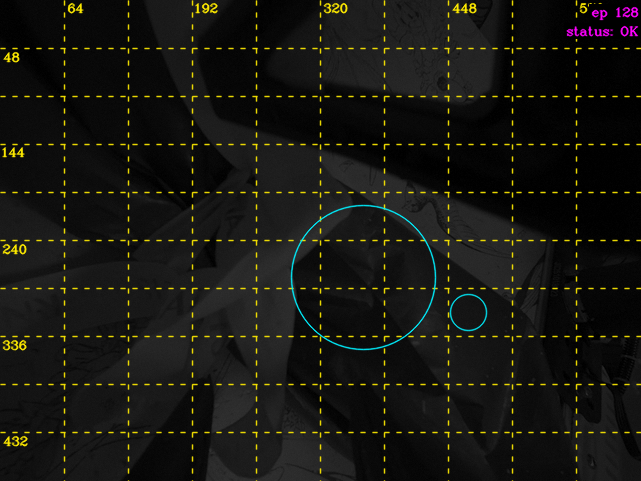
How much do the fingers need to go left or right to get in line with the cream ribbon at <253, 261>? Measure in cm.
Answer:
0.6 cm to the left.
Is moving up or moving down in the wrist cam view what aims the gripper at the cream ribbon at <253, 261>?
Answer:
Up.
